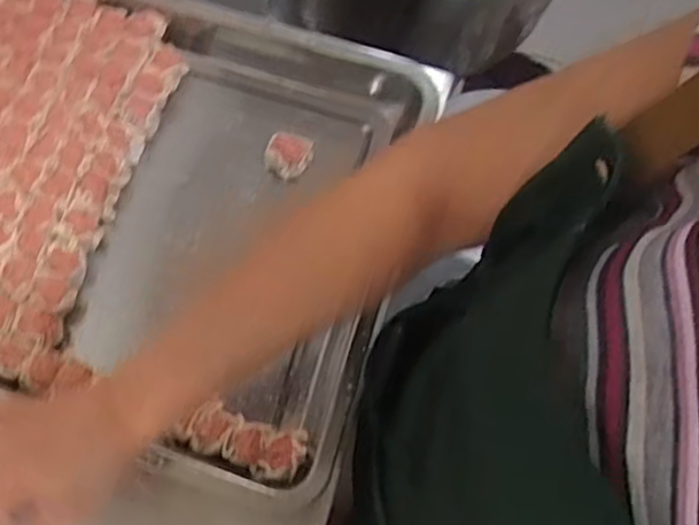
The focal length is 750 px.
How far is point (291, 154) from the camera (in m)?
0.65
